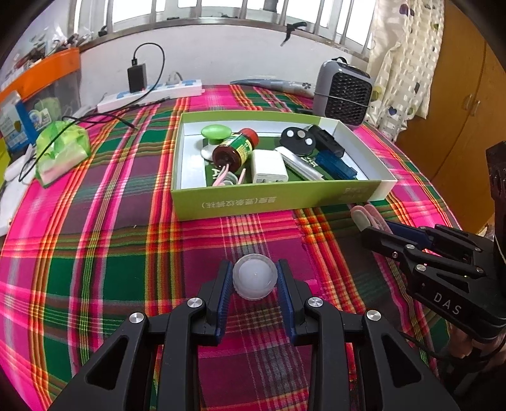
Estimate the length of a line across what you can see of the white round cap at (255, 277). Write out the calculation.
Actual size ≈ 2.9 cm
Endpoints: (255, 253), (255, 300)
Size in pixels = 300 - 253 = 47 px
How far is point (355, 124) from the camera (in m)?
0.314
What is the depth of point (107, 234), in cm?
13.5
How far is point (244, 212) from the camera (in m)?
0.162
